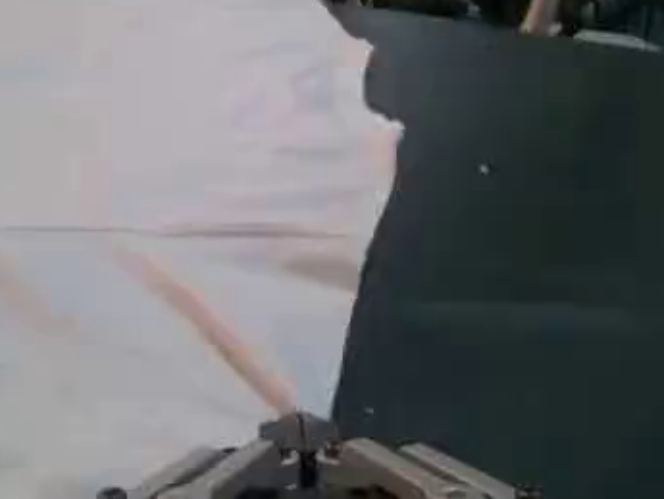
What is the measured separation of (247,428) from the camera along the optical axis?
0.717ft

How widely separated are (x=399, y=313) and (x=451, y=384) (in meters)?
0.044

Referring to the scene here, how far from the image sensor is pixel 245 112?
43.5 centimetres

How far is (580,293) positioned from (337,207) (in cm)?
13.2

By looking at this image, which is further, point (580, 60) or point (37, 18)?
point (580, 60)

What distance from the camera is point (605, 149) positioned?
0.482 m

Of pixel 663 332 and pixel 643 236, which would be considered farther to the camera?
pixel 643 236

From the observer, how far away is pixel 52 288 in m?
0.262

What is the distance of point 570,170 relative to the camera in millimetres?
443

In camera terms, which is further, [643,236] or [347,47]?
[347,47]

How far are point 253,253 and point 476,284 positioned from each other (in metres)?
0.111

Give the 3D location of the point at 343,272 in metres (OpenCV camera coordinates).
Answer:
(0.005, 0.011, 0.310)

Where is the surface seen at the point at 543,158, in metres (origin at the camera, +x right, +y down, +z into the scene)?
(0.142, -0.061, 0.451)

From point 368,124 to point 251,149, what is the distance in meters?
0.097

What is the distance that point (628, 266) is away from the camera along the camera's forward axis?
35.7cm

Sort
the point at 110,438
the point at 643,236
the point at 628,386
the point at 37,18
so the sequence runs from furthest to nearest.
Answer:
the point at 37,18 → the point at 643,236 → the point at 628,386 → the point at 110,438

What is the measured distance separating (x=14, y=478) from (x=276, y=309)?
12.5cm

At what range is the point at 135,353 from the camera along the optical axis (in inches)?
9.57

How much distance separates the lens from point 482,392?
26.2 centimetres

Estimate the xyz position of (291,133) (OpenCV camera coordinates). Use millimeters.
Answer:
(-27, -75, 420)

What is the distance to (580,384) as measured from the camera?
0.276 meters

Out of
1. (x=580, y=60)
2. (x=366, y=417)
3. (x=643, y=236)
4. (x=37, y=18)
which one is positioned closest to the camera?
(x=366, y=417)

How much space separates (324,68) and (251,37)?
0.250ft
